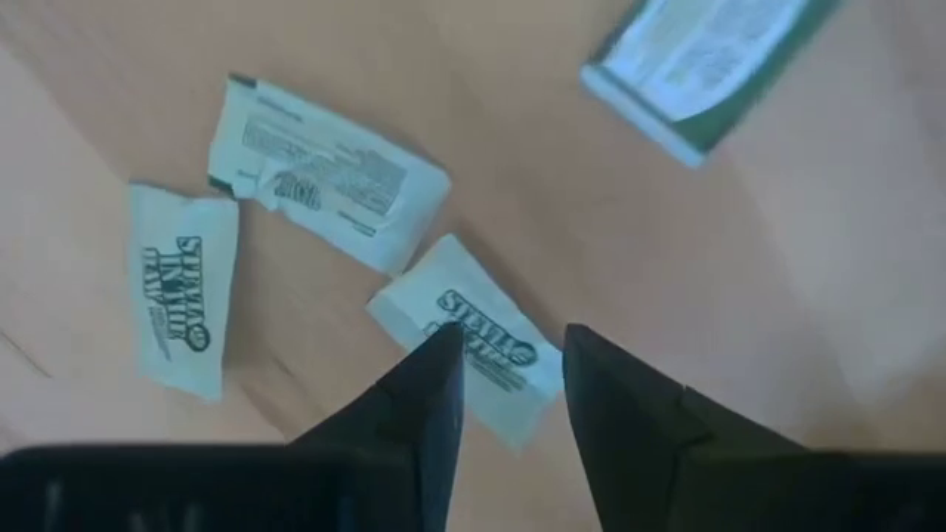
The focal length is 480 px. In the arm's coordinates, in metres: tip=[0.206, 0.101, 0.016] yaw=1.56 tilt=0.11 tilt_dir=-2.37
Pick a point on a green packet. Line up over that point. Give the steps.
Green packet: at (688, 64)
Going straight down, the gripper lands at: (519, 299)
Error right in the picture ≈ 0.038 m
Error up in the picture ≈ 0.063 m
Picture right, in the arm's axes = (cos(yaw), sin(yaw)) = (cos(1.56), sin(1.56)) = (0.011, 1.000)
Picture up, in the arm's axes = (-sin(yaw), cos(yaw)) = (-1.000, 0.011)
Move = error right × picture right + error up × picture up = 0.038 × (0.011, 1.000) + 0.063 × (-1.000, 0.011) = (-0.063, 0.039) m
Goal = tip + move = (0.206, 0.101) + (-0.063, 0.039) = (0.143, 0.140) m
Length of the move = √((-0.063)² + 0.039²) = 0.074 m
Lined up before moving (within 0.02 m)? 0.074 ≥ 0.02, so no
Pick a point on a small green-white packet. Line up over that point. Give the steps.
Small green-white packet: at (182, 246)
Going straight down, the gripper lands at: (519, 299)
Error right in the picture ≈ -0.098 m
Error up in the picture ≈ 0.014 m
Picture right, in the arm's axes = (cos(yaw), sin(yaw)) = (cos(1.56), sin(1.56)) = (0.011, 1.000)
Picture up, in the arm's axes = (-sin(yaw), cos(yaw)) = (-1.000, 0.011)
Move = error right × picture right + error up × picture up = -0.098 × (0.011, 1.000) + 0.014 × (-1.000, 0.011) = (-0.015, -0.098) m
Goal = tip + move = (0.206, 0.101) + (-0.015, -0.098) = (0.191, 0.003) m
Length of the move = √((-0.015)² + (-0.098)²) = 0.099 m
Lined up before moving (within 0.02 m)? 0.099 ≥ 0.02, so no
